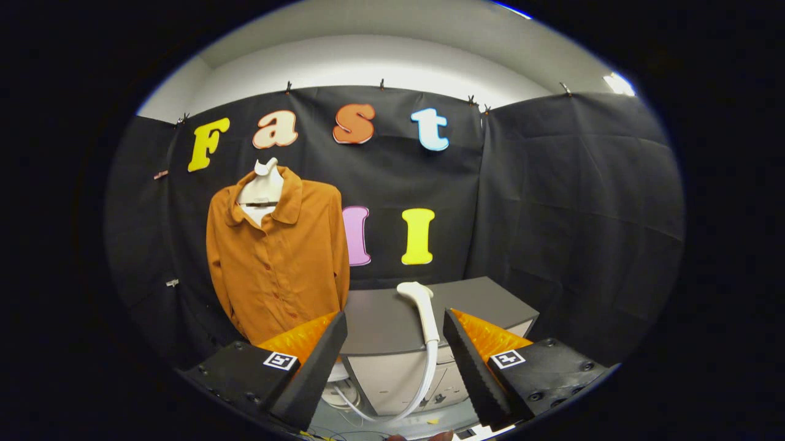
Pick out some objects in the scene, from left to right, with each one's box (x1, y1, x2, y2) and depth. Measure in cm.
- black curtain: [147, 86, 483, 358]; 92.3 cm
- brown button-up shirt: [206, 166, 350, 345]; 45.3 cm
- white clothes hanger: [237, 157, 283, 206]; 43.9 cm
- gray cabinet: [341, 277, 538, 416]; 34.6 cm
- pink letter cutout: [342, 206, 371, 266]; 91.3 cm
- white garment steamer handle: [397, 282, 440, 344]; 52.8 cm
- yellow letter cutout: [402, 208, 435, 265]; 99.1 cm

